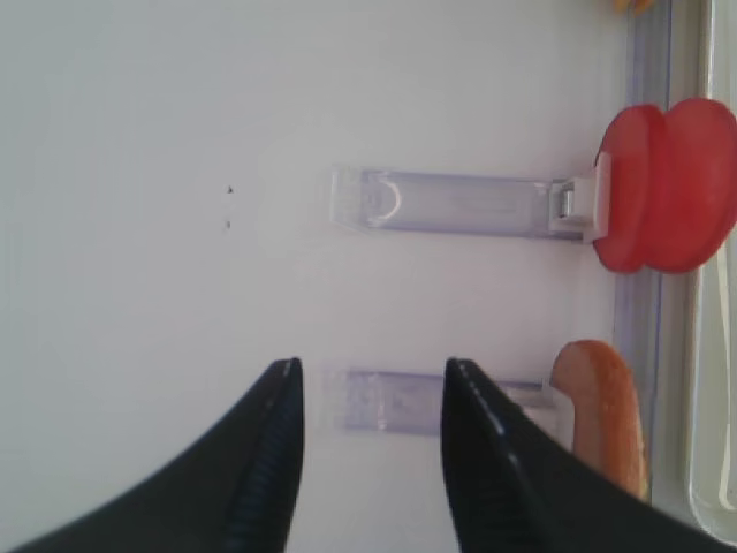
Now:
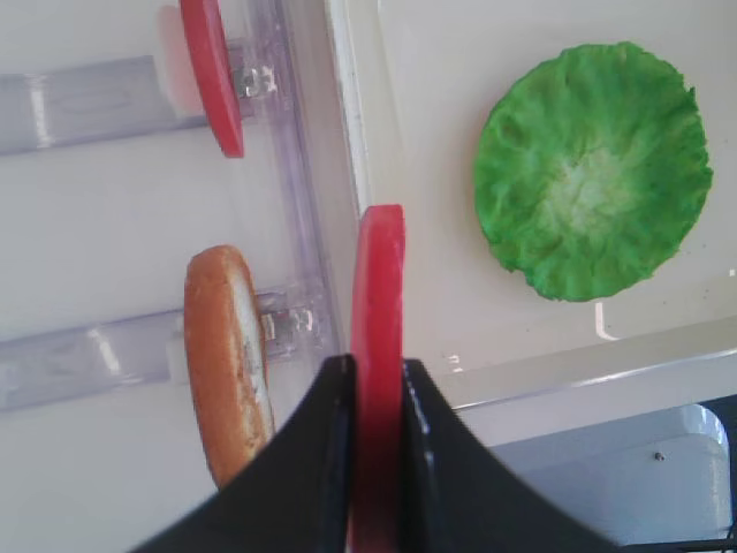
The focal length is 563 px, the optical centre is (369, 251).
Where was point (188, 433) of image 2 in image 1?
hidden
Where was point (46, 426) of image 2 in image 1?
[378, 450]
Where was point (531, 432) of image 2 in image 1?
out of view
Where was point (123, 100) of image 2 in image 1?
[507, 208]
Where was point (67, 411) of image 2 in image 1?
[397, 442]
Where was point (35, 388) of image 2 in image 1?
[379, 415]
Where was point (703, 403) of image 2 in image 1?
out of view
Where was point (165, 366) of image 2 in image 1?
hidden
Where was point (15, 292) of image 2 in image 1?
[387, 334]
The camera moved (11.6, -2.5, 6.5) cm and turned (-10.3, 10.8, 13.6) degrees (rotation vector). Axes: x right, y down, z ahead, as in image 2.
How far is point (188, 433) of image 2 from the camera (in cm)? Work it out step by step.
In image 1: hidden, so can't triangulate
Depth ≈ 27.9 cm
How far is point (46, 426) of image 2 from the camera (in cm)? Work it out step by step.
In image 1: (378, 450)
Lens distortion: small
Corrected for the turn = (378, 450) rotated by (10.3, -10.8, -13.6) degrees = (307, 349)
Disparity in x = 307 − 46 = 261 px
Pixels from centre = 307 − 369 = -62 px
Depth = (focal length × move right − pixels from centre × move ahead) ÷ disparity = (563 × 11.6 − (-62) × 6.5) ÷ 261 = (6530.8 − (-403)) ÷ 261 = 6933.8 ÷ 261 = 26.6 cm
